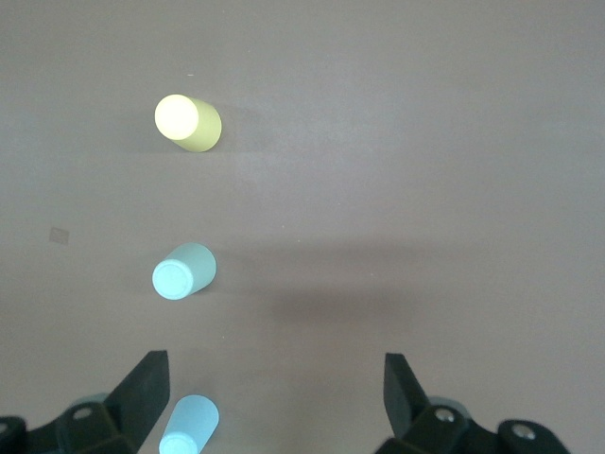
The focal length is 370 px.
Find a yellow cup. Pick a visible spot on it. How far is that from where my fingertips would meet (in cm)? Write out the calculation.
Where the fingertips would meet: pixel (280, 361), depth ≈ 16.4 cm
Yellow cup: pixel (187, 120), depth ≈ 46.1 cm
Ahead = object depth − fingertip depth = 46.1 − 16.4 = 29.7 cm
Right of the fingertips ≈ -13.7 cm
Down from the fingertips ≈ -19.6 cm
Total distance = √(ahead² + right² + down²) = √(29.7² + (-13.7)² + (-19.6)²) = 38.1 cm
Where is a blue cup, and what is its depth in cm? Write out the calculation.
Pixel: (194, 418)
Opposite edges: (169, 419), (209, 437)
Apparent size = √((209 − 169)² + (437 − 419)²) = 44 px
Physical size ≈ 6.8 cm
Depth = focal length × physical size / apparent size = 370 × 6.8 / 44 = 57.2 cm
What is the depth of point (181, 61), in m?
0.534
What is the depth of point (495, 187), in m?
0.543
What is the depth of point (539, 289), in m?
0.560
